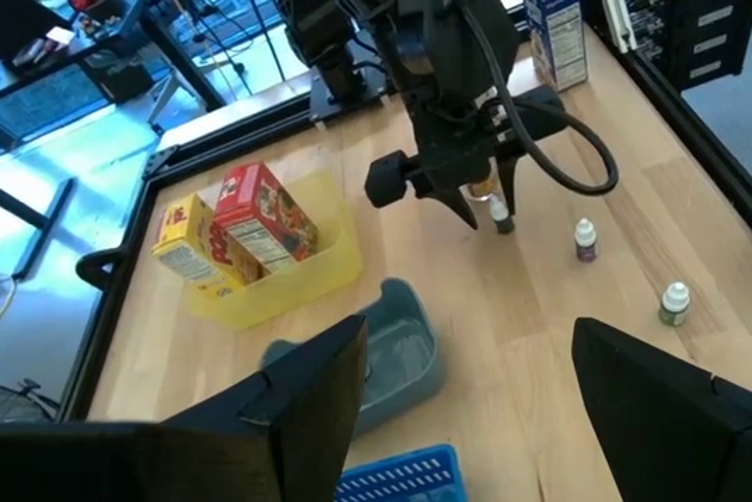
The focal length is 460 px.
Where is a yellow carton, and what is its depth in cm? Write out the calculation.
Position in the image: (196, 250)
Endpoints: (165, 212), (234, 291)
Span in the image = sqrt((234 - 165)^2 + (291 - 212)^2) = 105 px
Physical span: about 10.3 cm
Depth = focal length * physical span / span in the image = 460 * 10.3 / 105 = 45.1 cm
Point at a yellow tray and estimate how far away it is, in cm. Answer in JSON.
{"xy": [328, 271], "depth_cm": 46.9}
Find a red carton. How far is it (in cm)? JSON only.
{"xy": [259, 215], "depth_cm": 44.3}
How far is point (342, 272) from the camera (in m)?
0.480
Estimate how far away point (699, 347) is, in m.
0.347
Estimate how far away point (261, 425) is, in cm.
5.8
